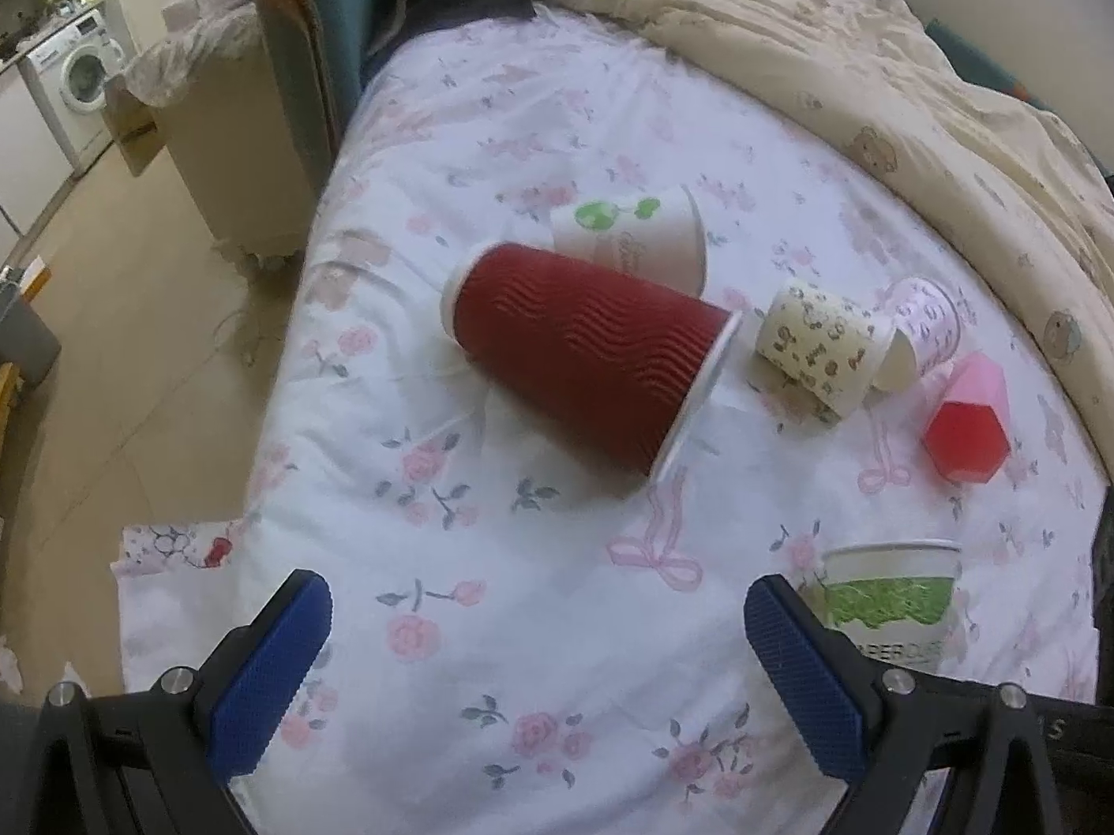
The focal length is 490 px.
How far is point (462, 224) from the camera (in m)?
0.294
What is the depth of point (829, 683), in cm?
6.7
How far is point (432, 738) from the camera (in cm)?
15.9
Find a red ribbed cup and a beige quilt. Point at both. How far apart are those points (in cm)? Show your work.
Red ribbed cup: at (619, 356), depth ≈ 18.2 cm
Beige quilt: at (834, 74), depth ≈ 37.0 cm
Difference in the image plane ≈ 50.9 cm
Depth difference = 37.0 - 18.2 = 18.8 cm
Straight-line distance = √(difference in the image plane² + depth difference²) = √(50.9² + 18.8²) = 54.3 cm
